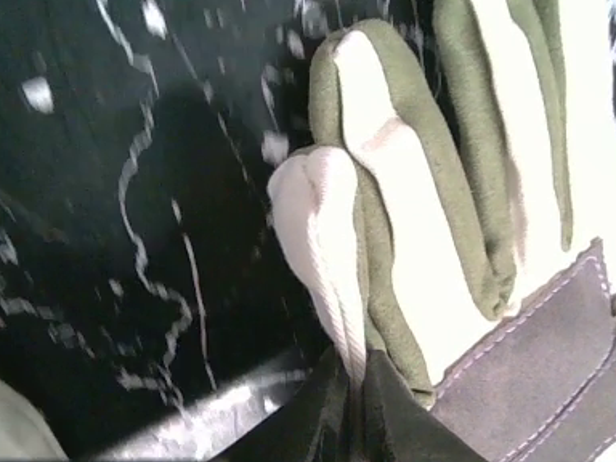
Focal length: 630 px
From where the picture was taken, the spot at (69, 443) is about 13 centimeters away.
The camera is separated from the spot at (459, 222) by 15 centimeters.
From where the picture was taken, the spot at (111, 332) is about 14 centimeters away.
Along the camera's viewing axis, the spot at (286, 97) is 15 centimeters out.
Looking through the camera, the spot at (602, 363) is about 19 centimeters away.
As the crow flies, the spot at (69, 443) to the spot at (584, 186) is 15 centimeters.
